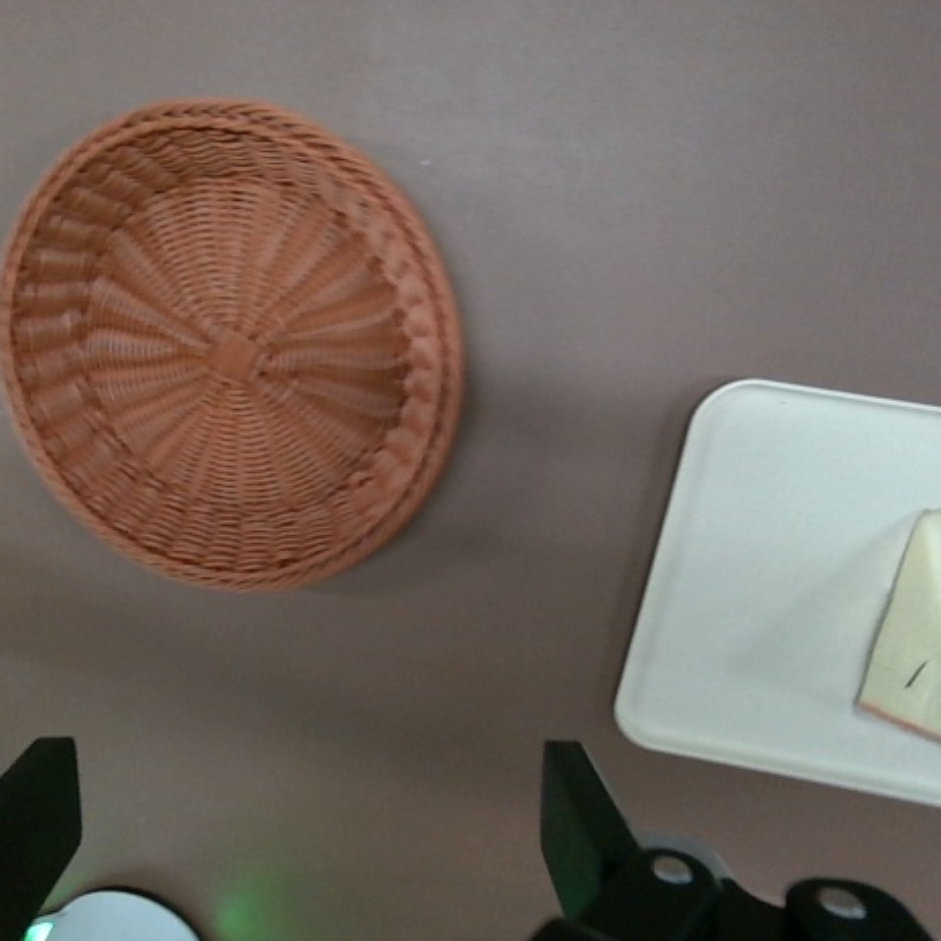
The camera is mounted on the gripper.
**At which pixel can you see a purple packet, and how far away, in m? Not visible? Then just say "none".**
none

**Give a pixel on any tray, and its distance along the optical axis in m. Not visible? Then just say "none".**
(757, 590), 0.511 metres

